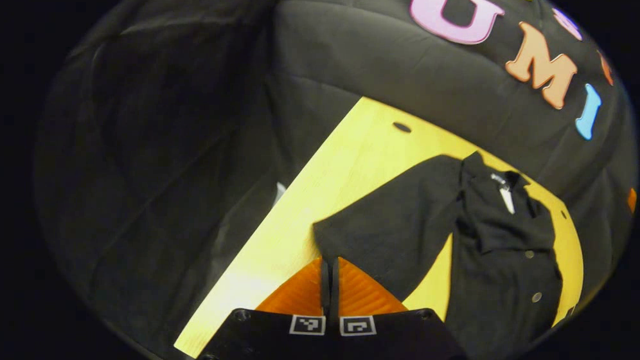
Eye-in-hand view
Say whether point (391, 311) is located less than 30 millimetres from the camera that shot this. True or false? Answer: false
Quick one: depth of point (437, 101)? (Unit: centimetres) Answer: 55.1 centimetres
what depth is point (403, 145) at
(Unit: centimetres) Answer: 41.0 centimetres
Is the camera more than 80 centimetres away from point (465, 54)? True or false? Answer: false
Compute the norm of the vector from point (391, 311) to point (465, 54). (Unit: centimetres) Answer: 74.6 centimetres
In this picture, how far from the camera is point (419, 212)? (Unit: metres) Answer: 0.265 metres
